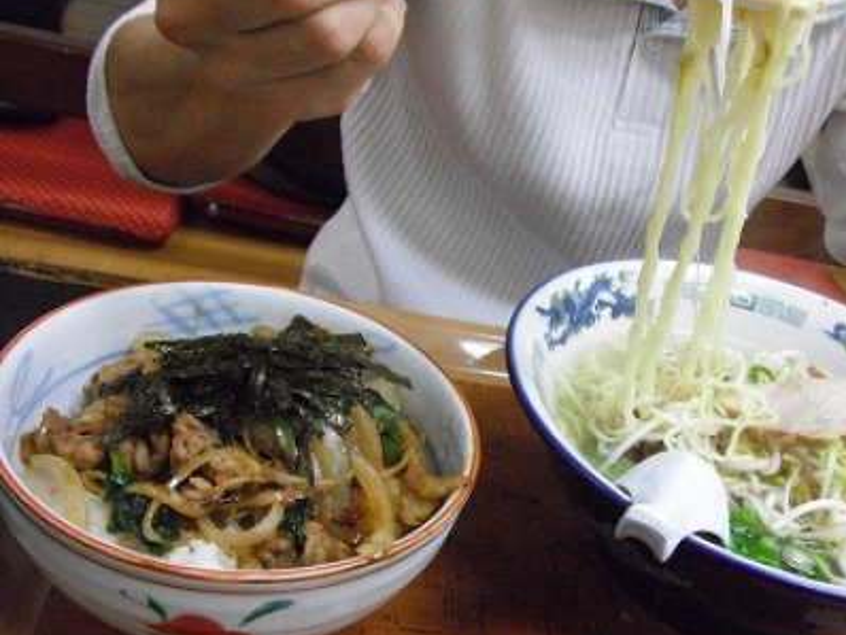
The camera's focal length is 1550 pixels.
I'd like to know the width of the white ceramic soup spoon at (x=672, y=502). (Unit: cm) Digits only.
4
From the camera, how far is the white ceramic soup spoon at (x=672, y=502), in cm? Digits only.
56
